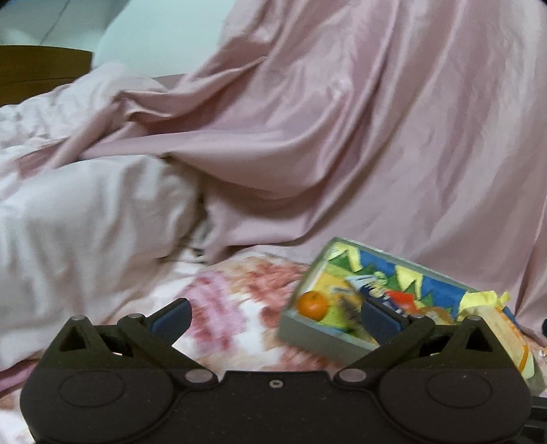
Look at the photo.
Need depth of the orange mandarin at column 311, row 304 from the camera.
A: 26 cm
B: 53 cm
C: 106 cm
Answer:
A: 26 cm
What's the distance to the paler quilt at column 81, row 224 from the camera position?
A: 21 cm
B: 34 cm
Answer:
A: 21 cm
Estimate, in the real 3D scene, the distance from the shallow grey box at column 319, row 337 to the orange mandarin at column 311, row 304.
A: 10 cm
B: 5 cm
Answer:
B: 5 cm
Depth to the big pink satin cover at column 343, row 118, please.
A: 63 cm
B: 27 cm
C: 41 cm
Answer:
C: 41 cm
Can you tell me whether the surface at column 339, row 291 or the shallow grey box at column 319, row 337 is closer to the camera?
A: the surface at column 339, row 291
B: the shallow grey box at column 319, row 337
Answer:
B: the shallow grey box at column 319, row 337
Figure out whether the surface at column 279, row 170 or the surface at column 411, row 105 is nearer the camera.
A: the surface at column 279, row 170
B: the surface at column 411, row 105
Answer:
A: the surface at column 279, row 170
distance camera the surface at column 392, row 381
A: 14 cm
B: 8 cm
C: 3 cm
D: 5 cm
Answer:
D: 5 cm
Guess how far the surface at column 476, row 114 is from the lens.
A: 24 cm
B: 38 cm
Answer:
B: 38 cm
